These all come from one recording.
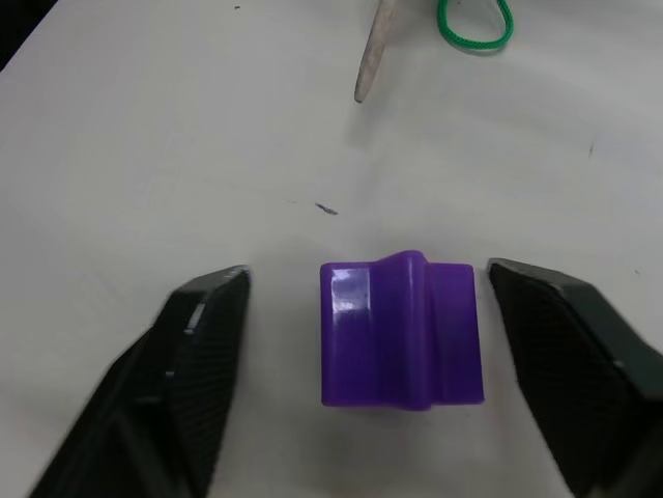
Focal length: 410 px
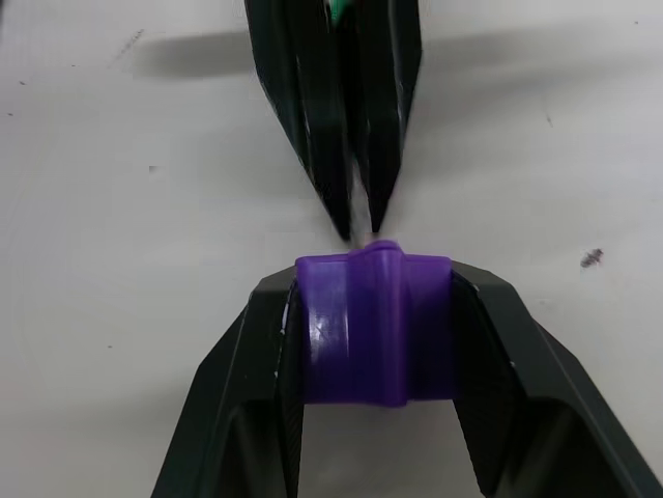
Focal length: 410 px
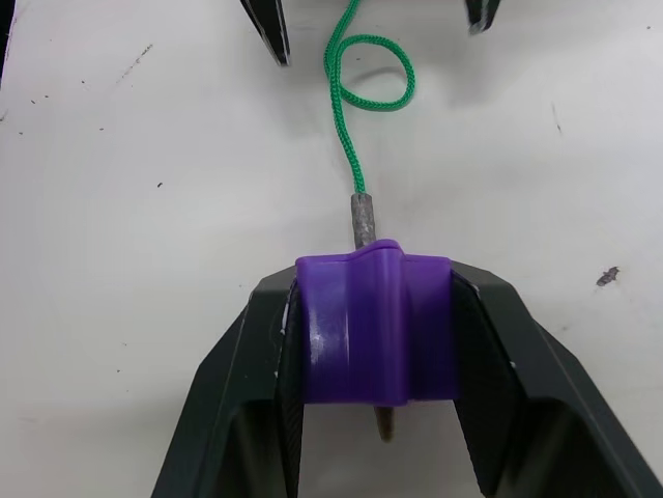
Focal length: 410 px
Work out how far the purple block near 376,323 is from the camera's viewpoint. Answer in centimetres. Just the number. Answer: 7.7
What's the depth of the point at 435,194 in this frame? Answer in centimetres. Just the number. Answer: 11.4
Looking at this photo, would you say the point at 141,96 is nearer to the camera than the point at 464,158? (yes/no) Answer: No
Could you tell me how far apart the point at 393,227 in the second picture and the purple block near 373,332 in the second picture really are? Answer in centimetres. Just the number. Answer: 3.8
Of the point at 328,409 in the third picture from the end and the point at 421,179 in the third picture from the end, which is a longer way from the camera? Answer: point at 421,179 in the third picture from the end
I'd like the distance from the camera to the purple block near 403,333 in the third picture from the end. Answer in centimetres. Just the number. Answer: 7.6
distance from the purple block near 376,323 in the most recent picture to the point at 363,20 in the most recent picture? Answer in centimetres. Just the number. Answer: 10.5
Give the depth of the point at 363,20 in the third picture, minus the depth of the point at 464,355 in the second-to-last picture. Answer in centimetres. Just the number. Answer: 5.9
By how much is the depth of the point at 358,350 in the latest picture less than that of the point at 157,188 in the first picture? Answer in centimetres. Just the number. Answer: 3.1
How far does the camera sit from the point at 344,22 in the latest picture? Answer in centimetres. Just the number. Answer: 13.2
